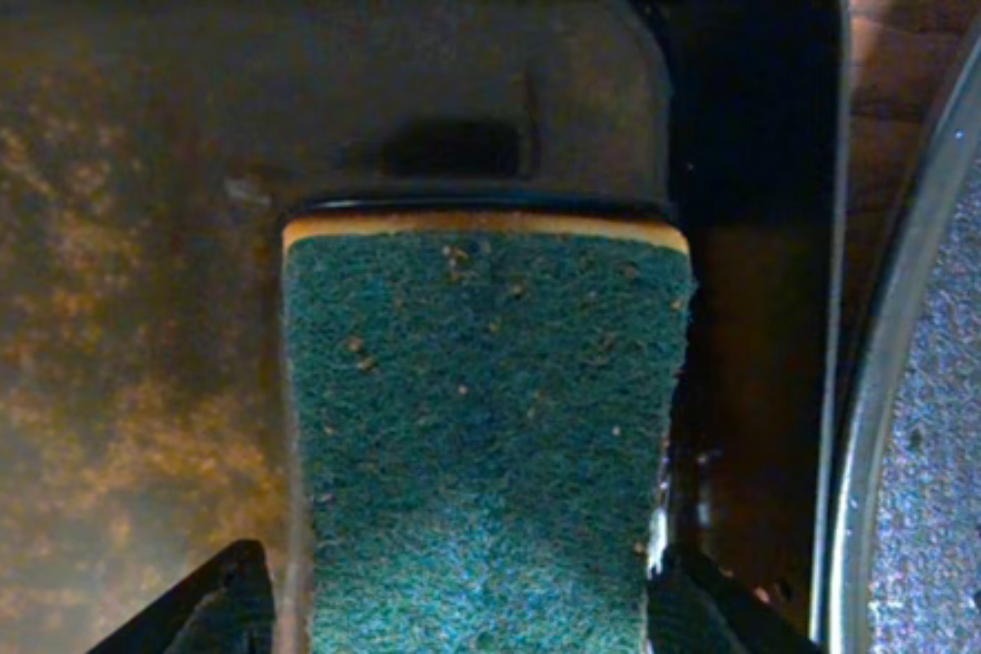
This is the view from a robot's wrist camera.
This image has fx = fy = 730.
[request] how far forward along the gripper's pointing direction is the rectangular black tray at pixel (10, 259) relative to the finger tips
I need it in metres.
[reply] 0.034 meters
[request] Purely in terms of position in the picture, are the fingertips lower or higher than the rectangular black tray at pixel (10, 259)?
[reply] Lower
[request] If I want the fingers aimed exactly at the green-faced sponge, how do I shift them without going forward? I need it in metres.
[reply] 0.003 meters right / 0.018 meters up
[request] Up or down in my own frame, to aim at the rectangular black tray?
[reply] Up
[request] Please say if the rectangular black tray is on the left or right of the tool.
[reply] Left
